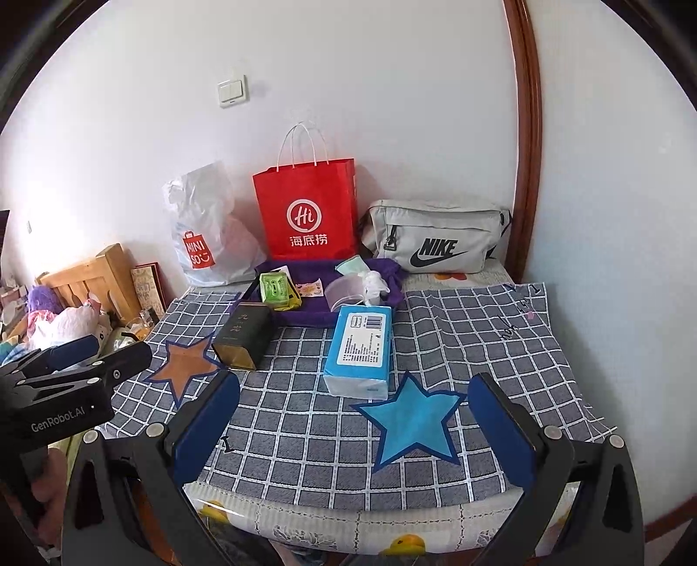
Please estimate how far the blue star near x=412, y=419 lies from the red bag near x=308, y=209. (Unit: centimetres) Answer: Roughly 49.6 centimetres
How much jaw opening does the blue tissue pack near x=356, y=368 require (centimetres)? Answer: Roughly 8.9 centimetres
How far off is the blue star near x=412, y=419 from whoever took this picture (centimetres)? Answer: Roughly 34.0 centimetres
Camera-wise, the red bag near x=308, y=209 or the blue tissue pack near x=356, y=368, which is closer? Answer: The blue tissue pack
